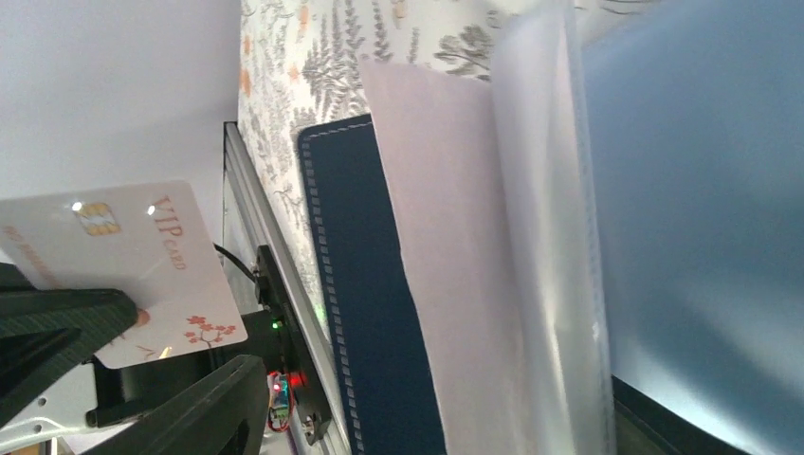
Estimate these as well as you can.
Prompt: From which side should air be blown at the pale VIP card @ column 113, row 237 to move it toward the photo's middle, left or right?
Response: left

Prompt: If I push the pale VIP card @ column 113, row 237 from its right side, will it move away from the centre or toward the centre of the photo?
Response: away from the centre

